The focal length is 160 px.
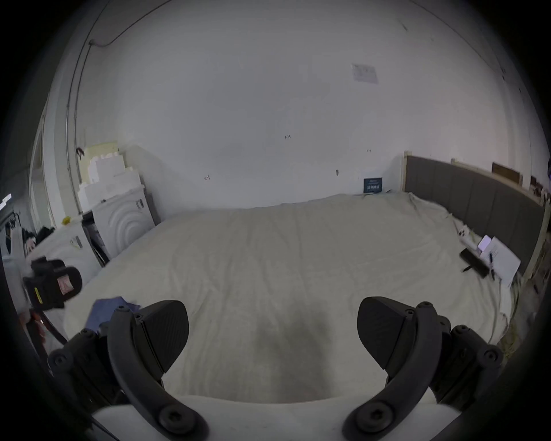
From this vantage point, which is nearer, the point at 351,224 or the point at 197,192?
the point at 351,224

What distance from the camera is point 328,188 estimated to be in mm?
1168

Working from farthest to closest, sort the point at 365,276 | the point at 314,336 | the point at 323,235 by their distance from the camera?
the point at 323,235, the point at 365,276, the point at 314,336

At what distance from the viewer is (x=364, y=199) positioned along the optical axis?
987mm

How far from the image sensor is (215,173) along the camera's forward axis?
114.8 centimetres

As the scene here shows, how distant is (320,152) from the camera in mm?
1066

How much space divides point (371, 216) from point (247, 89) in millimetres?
1137

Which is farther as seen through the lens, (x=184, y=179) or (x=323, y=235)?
(x=184, y=179)

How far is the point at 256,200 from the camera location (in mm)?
1219

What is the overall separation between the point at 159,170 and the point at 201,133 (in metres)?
0.512

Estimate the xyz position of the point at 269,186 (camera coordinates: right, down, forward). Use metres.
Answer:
(-0.044, -0.252, 1.176)

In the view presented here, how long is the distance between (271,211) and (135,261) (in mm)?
842

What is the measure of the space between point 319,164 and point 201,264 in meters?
0.981

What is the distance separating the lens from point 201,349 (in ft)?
0.907

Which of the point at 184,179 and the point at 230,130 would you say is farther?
the point at 184,179

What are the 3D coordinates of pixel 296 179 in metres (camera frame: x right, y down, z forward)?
(0.149, -0.301, 1.150)

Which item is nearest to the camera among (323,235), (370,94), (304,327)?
(304,327)

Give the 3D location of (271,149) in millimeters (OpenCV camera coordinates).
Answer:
(-28, -501, 1070)

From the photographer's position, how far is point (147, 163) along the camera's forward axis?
1.107 meters

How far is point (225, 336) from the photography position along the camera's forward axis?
31.4 cm

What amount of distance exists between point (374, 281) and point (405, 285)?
4.04 inches

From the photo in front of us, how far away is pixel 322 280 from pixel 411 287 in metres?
0.280

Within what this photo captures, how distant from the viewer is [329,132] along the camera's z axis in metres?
1.004
